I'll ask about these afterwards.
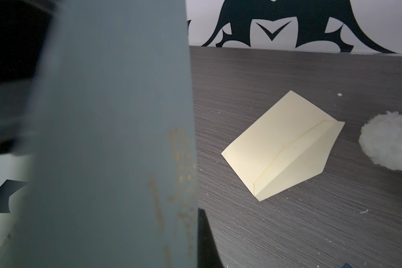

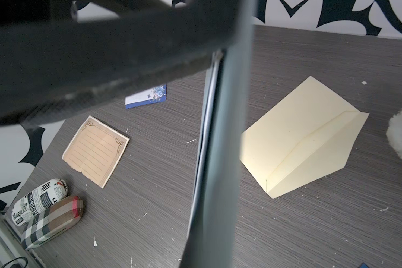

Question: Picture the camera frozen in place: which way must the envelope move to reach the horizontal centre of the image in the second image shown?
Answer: left

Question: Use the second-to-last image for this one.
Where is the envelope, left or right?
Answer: right

